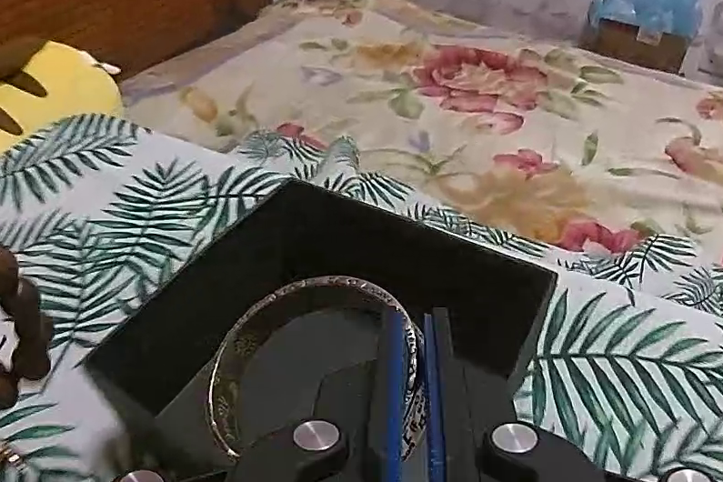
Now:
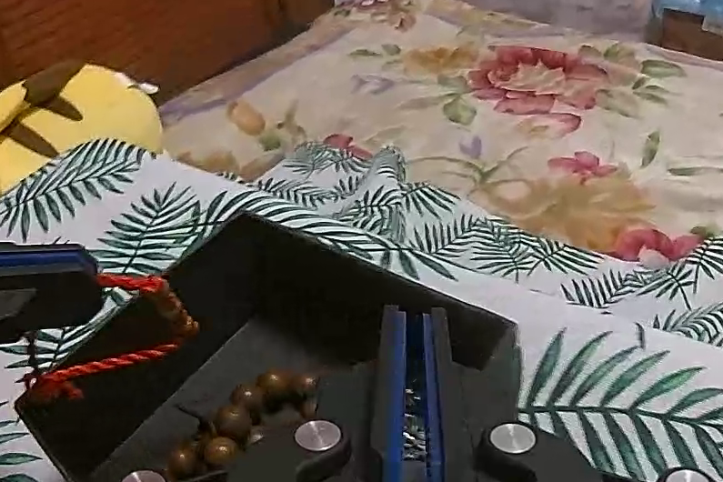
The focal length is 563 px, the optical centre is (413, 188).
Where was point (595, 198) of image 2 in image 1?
[540, 193]
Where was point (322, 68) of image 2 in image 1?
[272, 58]
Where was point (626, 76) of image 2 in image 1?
[565, 80]
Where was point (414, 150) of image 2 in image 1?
[365, 141]
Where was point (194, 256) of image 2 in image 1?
[248, 218]
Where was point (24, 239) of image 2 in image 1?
[18, 211]
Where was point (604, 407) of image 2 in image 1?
[608, 354]
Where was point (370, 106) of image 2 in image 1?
[320, 98]
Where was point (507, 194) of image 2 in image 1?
[457, 186]
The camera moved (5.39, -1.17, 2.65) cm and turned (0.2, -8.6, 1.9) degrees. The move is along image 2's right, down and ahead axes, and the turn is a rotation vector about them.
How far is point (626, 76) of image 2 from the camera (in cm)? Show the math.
Match in image 1: (565, 80)
Lens distortion: too large to triangulate
Depth by eye ≈ 105.6 cm
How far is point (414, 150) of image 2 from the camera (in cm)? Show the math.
Match in image 1: (365, 141)
Lens distortion: small
With the camera's turn undone = (365, 141) rotated by (-0.2, 8.6, -1.9) degrees = (448, 143)
Shift in x = 448 − 414 = 34 px
Pixels from centre = 448 − 413 = 35 px
Depth = (focal length × move right − pixels from centre × move ahead) / shift = (563 × 5.39 − 35 × 2.65) / 34 = (3034.57 − 92.75) / 34 = 2941.82 / 34 = 86.5 cm
